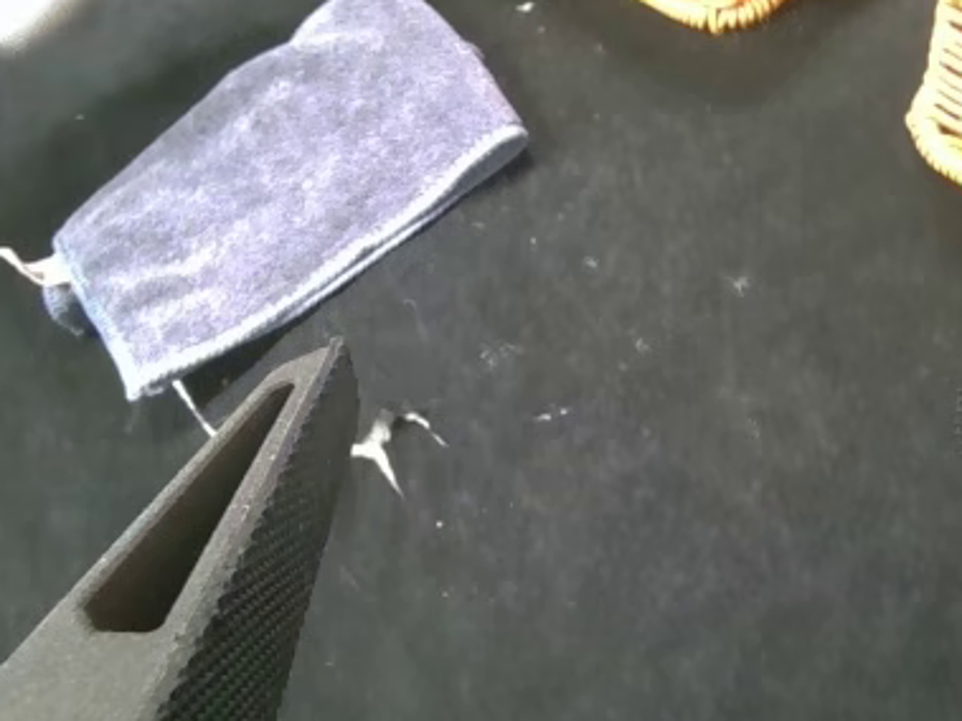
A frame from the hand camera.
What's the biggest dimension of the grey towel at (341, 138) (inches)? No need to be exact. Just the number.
7
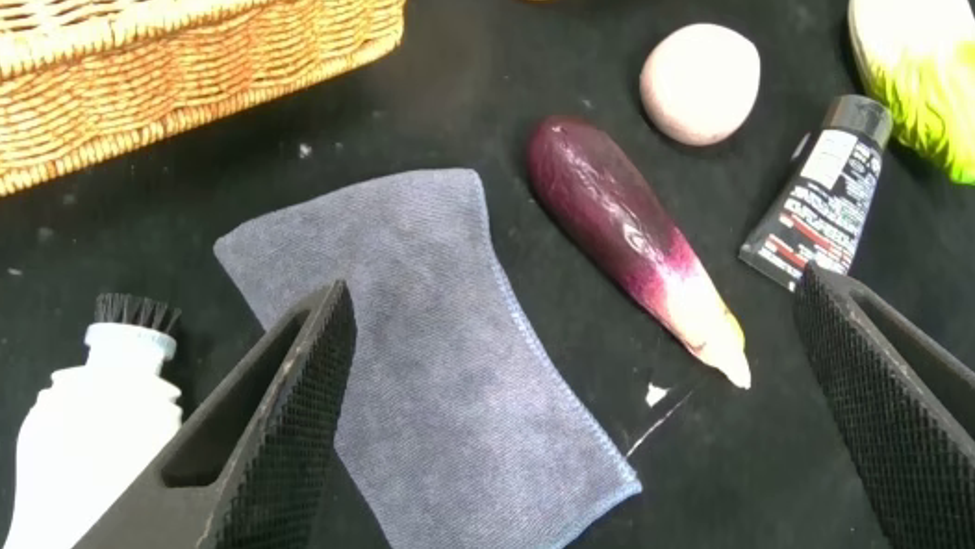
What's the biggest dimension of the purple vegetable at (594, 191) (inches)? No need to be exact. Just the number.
6
